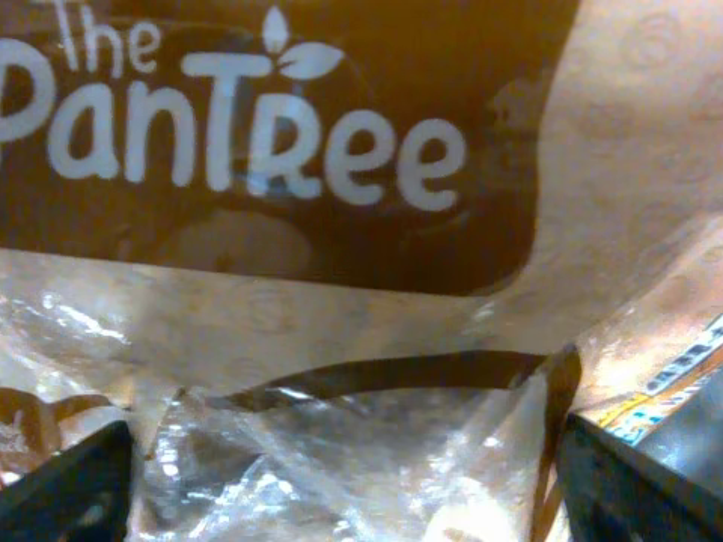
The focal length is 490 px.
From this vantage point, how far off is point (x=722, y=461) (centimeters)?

12.2

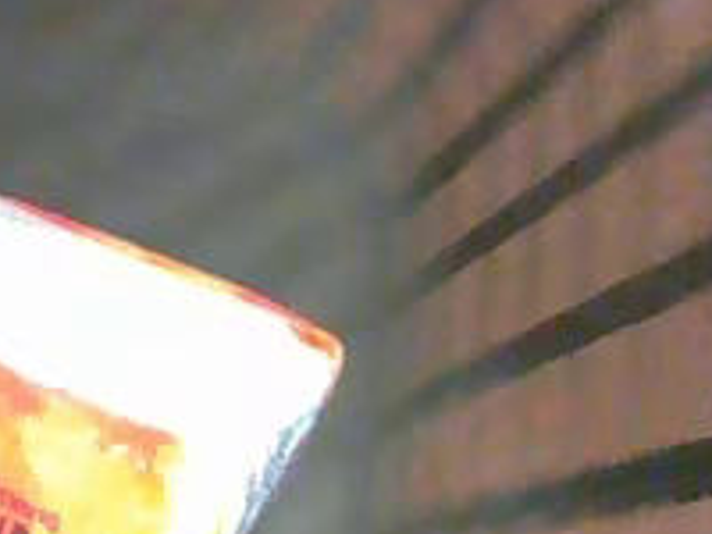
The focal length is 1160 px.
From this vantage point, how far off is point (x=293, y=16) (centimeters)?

34.2

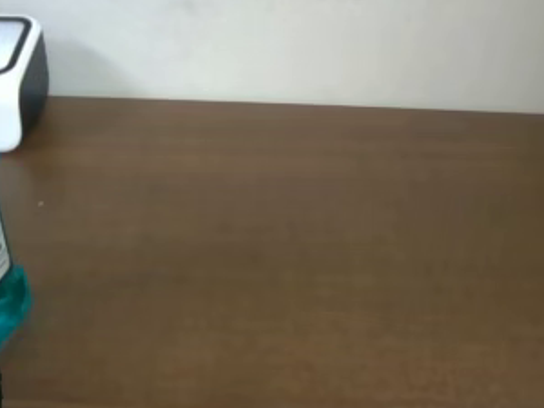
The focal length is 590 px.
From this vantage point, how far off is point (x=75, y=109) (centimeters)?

60.0

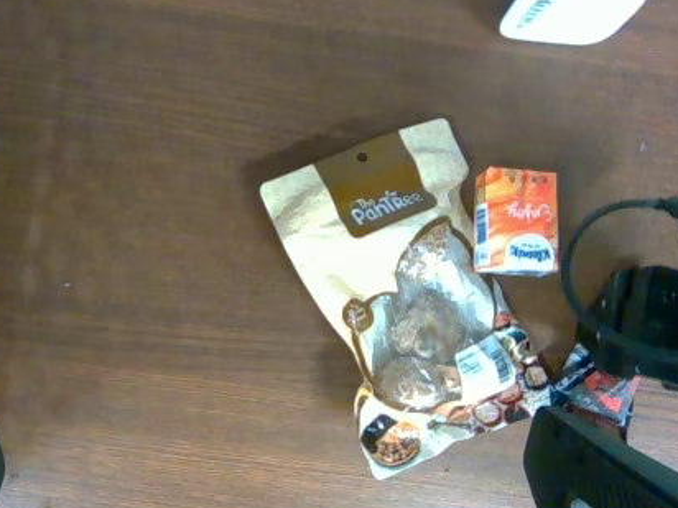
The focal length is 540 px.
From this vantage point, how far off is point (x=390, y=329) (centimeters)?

37.6

